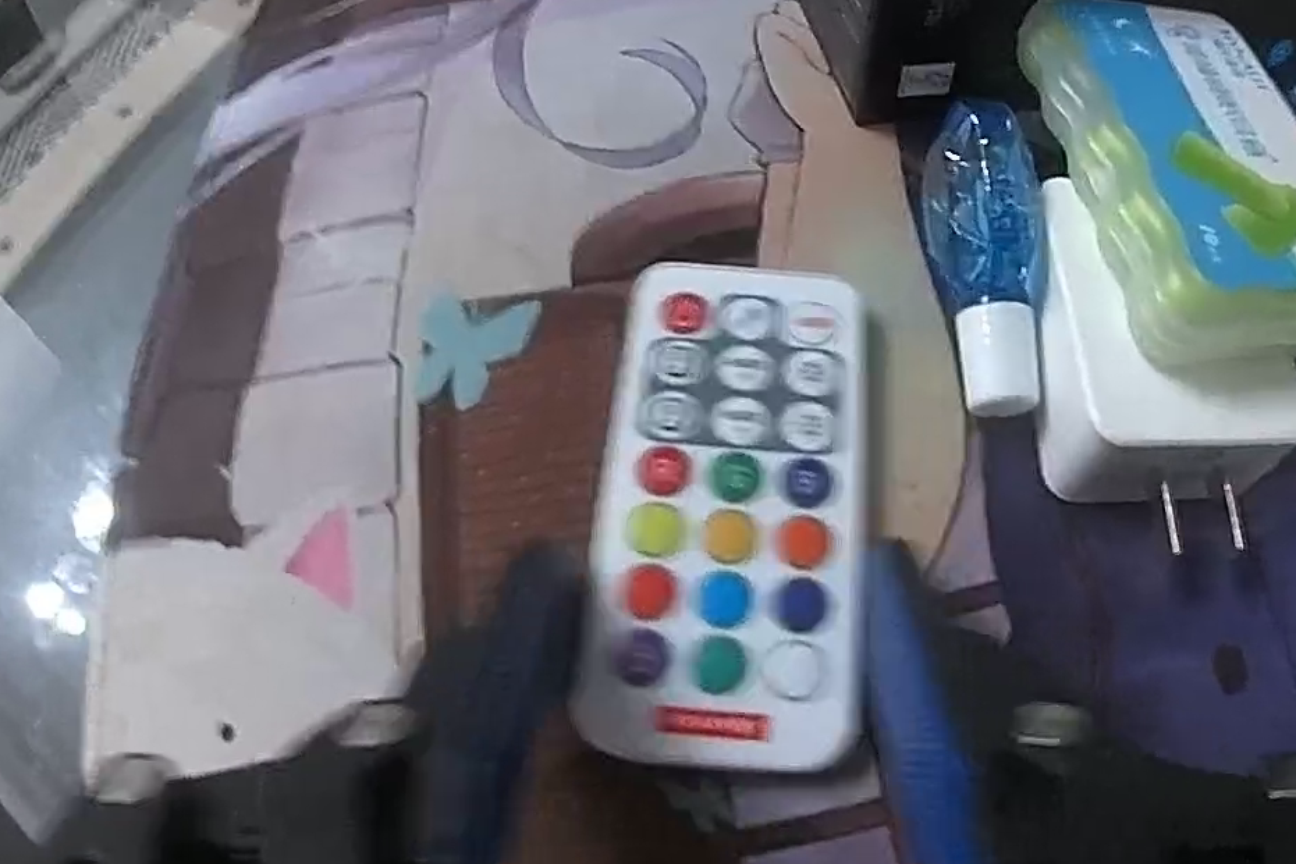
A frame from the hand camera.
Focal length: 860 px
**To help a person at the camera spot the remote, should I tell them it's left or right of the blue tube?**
left

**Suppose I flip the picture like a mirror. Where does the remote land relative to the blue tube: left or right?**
right

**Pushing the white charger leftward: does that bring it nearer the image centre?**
yes

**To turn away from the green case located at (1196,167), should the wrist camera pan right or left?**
left

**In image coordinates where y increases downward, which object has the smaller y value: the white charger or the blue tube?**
the blue tube

